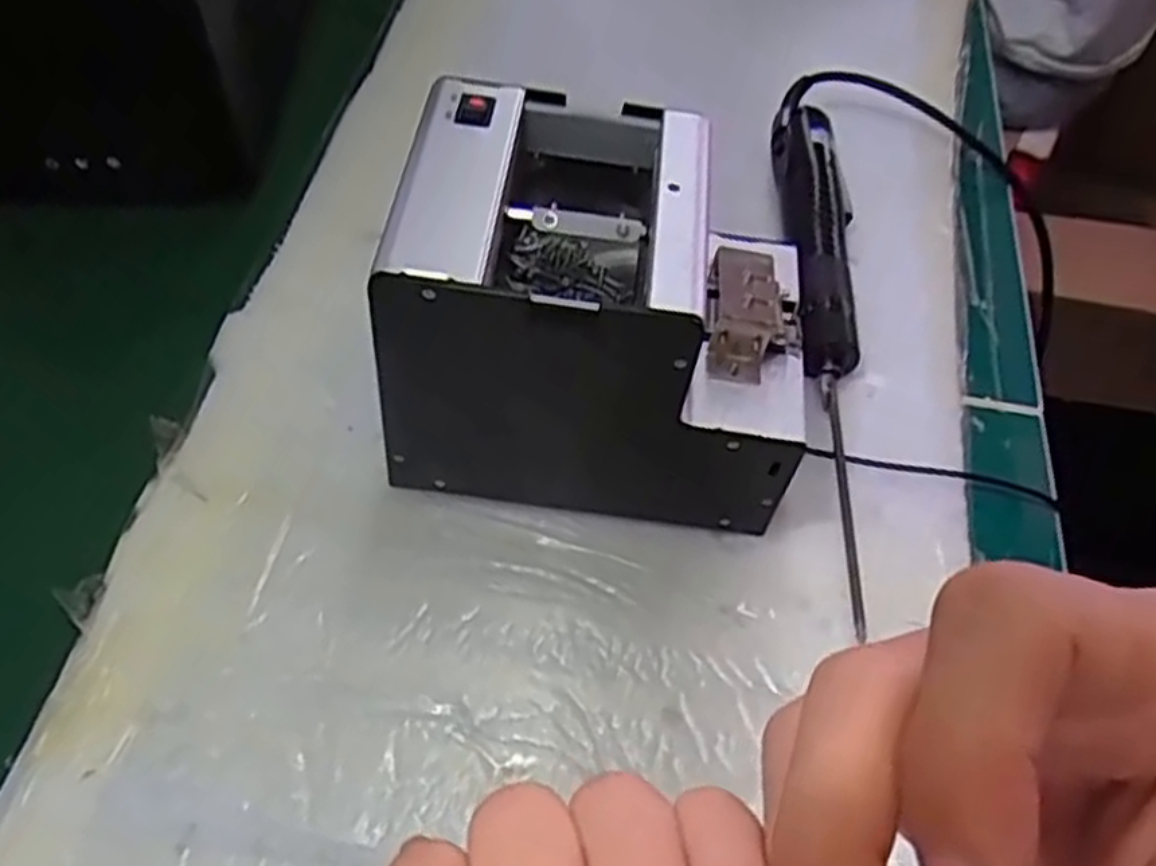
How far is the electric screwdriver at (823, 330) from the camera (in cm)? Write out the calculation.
Edge pixels: (782, 103), (865, 640)
Actual size across the line of sight ≈ 29.7 cm
Size in pixels = √((865 - 782)² + (640 - 103)²) = 543 px
Focal length ≈ 960 px
Distance from the camera = focal length · actual size / size in pixels = 960 · 29.7 / 543 = 52.5 cm
